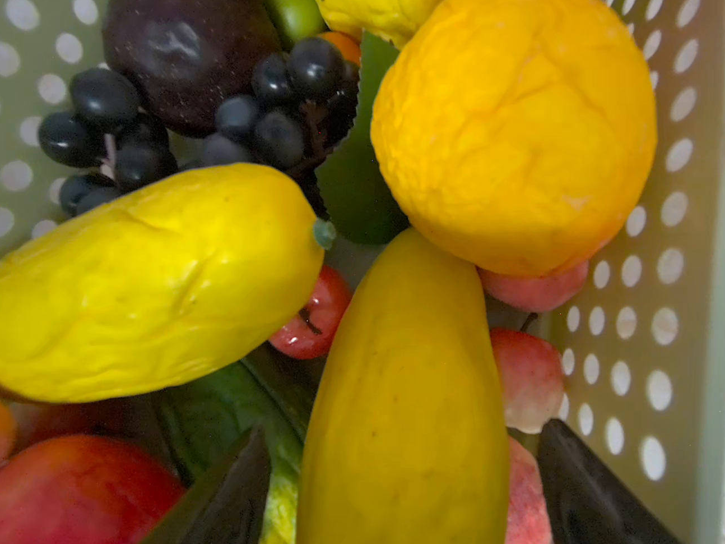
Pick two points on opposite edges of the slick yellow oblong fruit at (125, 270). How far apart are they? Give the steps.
Real size ≈ 4.4 cm
Edges: (99, 207), (174, 384)
Apparent size = √((174 − 99)² + (384 − 207)²) = 192 px
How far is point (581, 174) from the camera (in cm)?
8.2
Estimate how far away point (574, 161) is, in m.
0.081
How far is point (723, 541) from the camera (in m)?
0.149
